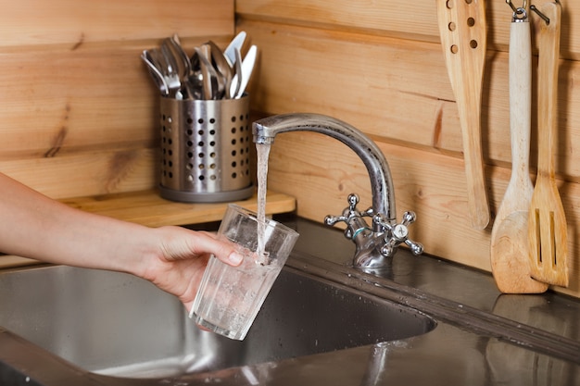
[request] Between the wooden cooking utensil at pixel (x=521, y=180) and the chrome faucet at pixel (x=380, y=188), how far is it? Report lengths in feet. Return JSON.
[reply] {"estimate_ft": 0.6}
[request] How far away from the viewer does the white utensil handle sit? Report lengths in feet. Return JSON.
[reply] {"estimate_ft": 5.2}
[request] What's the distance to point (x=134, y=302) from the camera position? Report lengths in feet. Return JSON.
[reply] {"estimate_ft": 6.0}
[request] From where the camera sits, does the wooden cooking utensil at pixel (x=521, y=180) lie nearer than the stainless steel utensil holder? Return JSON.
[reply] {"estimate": true}
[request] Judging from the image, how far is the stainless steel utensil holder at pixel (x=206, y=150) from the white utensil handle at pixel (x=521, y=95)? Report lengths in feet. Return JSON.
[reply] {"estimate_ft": 1.6}
